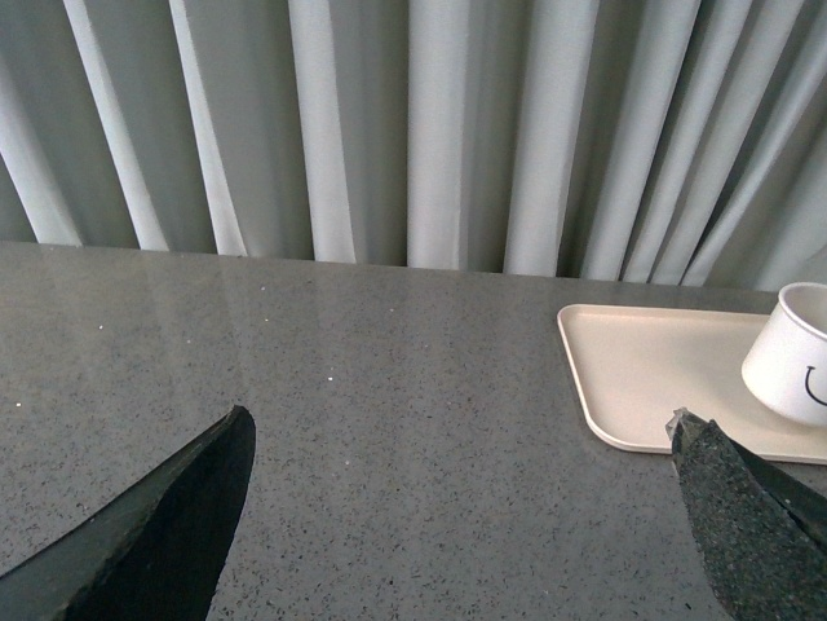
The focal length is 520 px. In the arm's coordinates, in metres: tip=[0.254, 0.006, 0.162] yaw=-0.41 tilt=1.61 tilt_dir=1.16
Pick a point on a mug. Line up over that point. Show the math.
Mug: pixel (785, 362)
Where the gripper would land: below the picture
Offset right in the picture ≈ 0.285 m
Offset up in the picture ≈ 0.253 m
Picture right, in the arm's axes = (cos(yaw), sin(yaw)) = (cos(-0.41), sin(-0.41)) = (0.917, -0.399)
Picture up, in the arm's axes = (-sin(yaw), cos(yaw)) = (0.399, 0.917)
Move = offset right × picture right + offset up × picture up = 0.285 × (0.917, -0.399) + 0.253 × (0.399, 0.917) = (0.362, 0.118) m
Target = tip + move = (0.254, 0.006) + (0.362, 0.118) = (0.616, 0.124) m
Distance to move = √(0.362² + 0.118²) = 0.381 m
Lined up before the move (within 0.02 m)? 0.381 ≥ 0.02, so no
